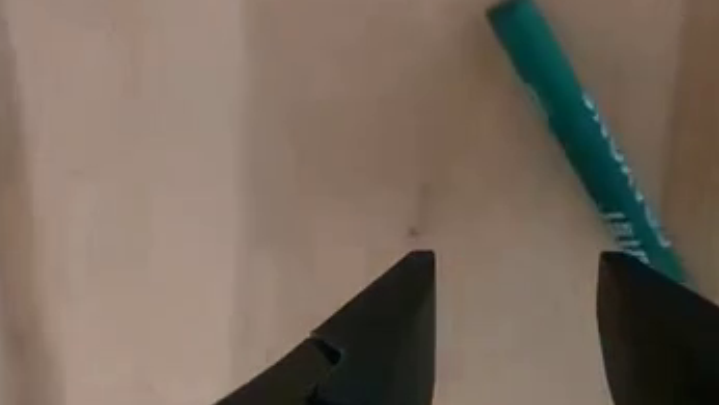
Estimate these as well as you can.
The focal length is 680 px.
the teal-green crayon near [587, 142] left-right offset from the gripper axis = Right by 1.1 centimetres.
jaw tips to the teal-green crayon near [587, 142] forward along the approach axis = 1.1 centimetres.
